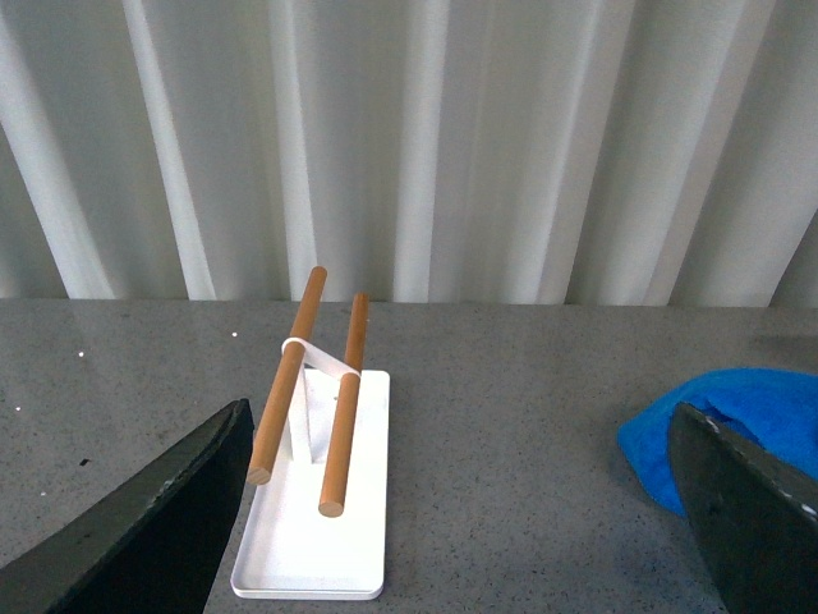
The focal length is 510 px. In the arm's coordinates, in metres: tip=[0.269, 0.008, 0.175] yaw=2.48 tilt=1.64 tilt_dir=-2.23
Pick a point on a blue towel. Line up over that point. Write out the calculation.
Blue towel: at (764, 403)
Spot straight below the gripper: below the image
Error right in the image ≈ 0.252 m
Error up in the image ≈ 0.218 m
Image right, in the arm's axes = (cos(yaw), sin(yaw)) = (cos(2.48), sin(2.48)) = (-0.789, 0.614)
Image up, in the arm's axes = (-sin(yaw), cos(yaw)) = (-0.614, -0.789)
Move = error right × image right + error up × image up = 0.252 × (-0.789, 0.614) + 0.218 × (-0.614, -0.789) = (-0.333, -0.017) m
Target = tip + move = (0.269, 0.008) + (-0.333, -0.017) = (-0.064, -0.009) m
Length of the move = √((-0.333)² + (-0.017)²) = 0.333 m
Lined up already (within 0.02 m)? 0.333 ≥ 0.02, so no
